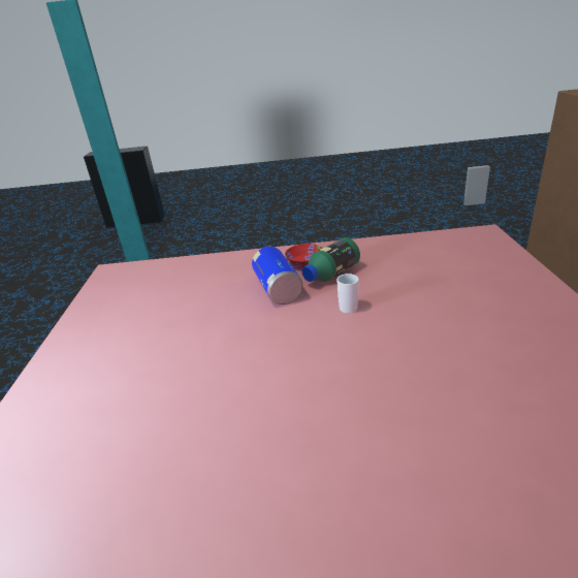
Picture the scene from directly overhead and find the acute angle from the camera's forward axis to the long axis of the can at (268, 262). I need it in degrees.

Roughly 15 degrees

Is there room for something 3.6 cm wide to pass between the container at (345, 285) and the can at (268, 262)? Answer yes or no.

Yes

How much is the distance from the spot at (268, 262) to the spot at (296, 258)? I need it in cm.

Roughly 14.2 cm

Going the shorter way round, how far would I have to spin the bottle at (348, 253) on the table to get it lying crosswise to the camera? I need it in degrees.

Roughly 44 degrees

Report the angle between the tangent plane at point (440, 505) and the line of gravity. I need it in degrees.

Roughly 90 degrees

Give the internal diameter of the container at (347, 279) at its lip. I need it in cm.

Roughly 3.2 cm

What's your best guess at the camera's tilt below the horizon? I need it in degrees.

Roughly 31 degrees

